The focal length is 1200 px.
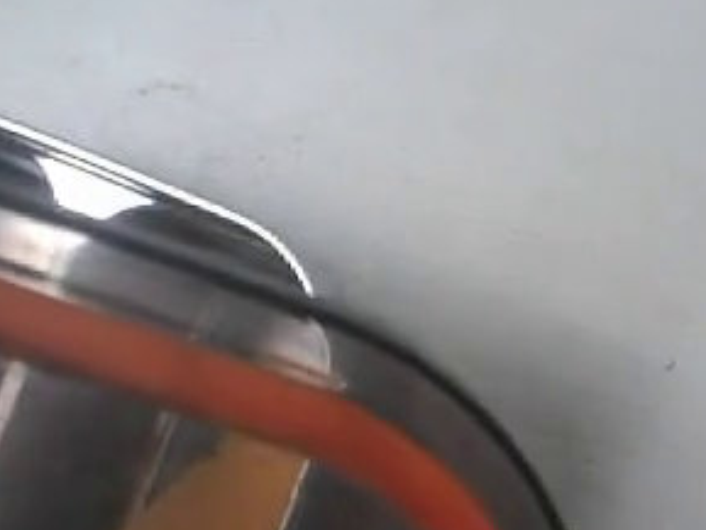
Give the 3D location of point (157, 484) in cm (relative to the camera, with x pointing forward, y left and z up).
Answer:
(30.5, 4.8, -5.5)

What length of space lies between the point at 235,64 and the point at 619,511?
164 mm

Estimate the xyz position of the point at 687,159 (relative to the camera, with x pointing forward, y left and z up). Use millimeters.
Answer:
(279, -79, 25)

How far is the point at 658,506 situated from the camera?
0.264 meters

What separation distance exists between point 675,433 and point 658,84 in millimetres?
84

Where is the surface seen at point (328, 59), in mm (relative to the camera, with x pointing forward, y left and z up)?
(330, 6, 55)

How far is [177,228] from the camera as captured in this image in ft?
0.943

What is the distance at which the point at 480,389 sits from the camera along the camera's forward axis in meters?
0.289

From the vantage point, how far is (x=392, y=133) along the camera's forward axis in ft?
1.038

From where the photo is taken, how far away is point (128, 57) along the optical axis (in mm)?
361

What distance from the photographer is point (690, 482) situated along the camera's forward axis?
262 mm

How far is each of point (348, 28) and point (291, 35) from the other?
0.056 feet

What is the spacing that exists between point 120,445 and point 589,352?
0.120 meters

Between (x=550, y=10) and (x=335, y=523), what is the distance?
14.0 cm

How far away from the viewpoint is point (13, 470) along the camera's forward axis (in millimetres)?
301

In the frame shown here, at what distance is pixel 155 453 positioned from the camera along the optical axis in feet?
1.016

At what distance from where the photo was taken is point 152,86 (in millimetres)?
355
